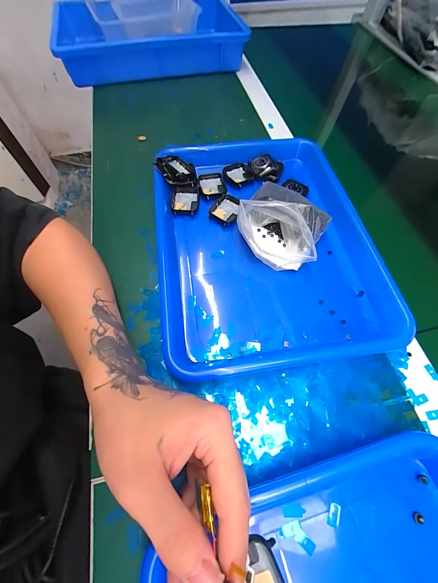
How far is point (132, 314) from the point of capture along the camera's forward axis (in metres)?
0.271

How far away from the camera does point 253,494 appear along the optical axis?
7.00 inches

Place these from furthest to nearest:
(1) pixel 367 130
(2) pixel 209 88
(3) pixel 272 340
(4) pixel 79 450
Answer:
(1) pixel 367 130
(2) pixel 209 88
(4) pixel 79 450
(3) pixel 272 340

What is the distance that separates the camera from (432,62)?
526 mm

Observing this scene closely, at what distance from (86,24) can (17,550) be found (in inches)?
37.62

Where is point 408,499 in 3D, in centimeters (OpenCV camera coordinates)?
(15.1, 16.7, 19.3)

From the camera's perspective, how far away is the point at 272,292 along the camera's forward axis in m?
0.279

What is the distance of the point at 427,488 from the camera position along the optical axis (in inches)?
7.74

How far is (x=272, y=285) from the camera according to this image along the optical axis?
281 millimetres

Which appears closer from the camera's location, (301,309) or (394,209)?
(301,309)

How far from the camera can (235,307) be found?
274 millimetres

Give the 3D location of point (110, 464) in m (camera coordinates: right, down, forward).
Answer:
(-0.060, 0.096, 0.133)

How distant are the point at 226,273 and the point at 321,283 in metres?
0.113

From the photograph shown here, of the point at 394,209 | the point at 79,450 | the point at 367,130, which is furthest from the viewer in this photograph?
the point at 394,209

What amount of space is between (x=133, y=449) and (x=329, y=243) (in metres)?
0.301

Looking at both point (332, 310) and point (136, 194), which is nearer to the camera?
point (332, 310)

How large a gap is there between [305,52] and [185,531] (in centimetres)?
93.2

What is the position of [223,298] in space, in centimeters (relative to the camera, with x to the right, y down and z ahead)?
(0.5, 0.8, 28.0)

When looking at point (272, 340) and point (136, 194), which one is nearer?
point (272, 340)

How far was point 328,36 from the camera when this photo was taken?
680 millimetres

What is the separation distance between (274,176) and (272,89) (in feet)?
1.554

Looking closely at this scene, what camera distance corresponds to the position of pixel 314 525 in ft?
0.612

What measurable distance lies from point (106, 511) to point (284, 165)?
46.0 centimetres
